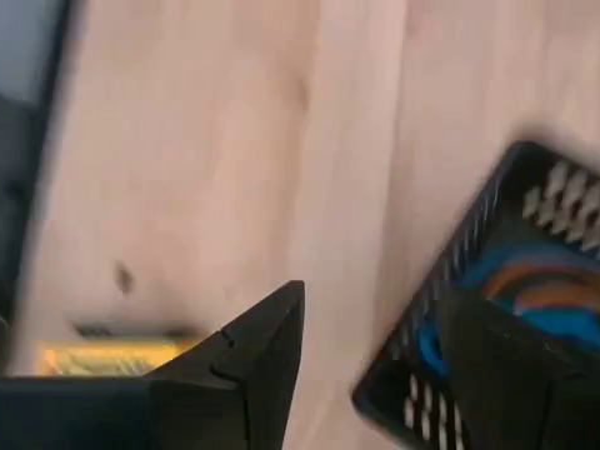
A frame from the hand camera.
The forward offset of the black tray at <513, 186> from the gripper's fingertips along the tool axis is 8.8 centimetres.
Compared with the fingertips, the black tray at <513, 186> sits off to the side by 7.0 centimetres right.
